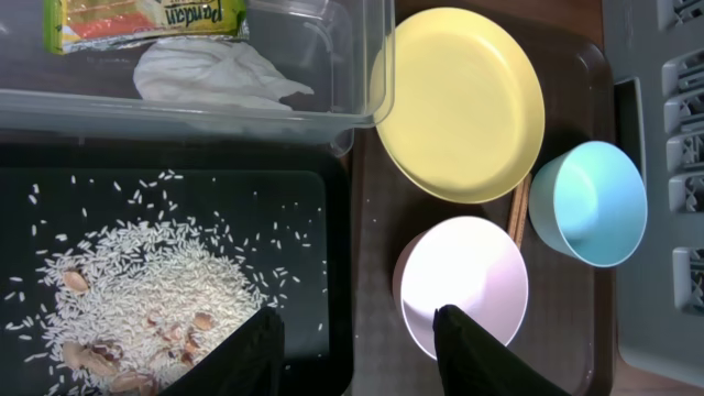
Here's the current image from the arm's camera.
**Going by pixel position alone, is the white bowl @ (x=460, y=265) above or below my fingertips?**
Above

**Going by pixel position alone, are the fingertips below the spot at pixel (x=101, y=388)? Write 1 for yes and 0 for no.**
0

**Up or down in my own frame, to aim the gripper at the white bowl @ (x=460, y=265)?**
Down

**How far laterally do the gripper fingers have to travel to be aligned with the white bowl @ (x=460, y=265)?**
Right 10.0 cm

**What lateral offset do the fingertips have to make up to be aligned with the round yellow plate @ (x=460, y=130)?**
Right 10.4 cm

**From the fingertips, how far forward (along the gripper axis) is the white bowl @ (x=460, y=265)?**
Approx. 20.4 cm

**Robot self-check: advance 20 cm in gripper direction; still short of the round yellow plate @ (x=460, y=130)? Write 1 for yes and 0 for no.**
1

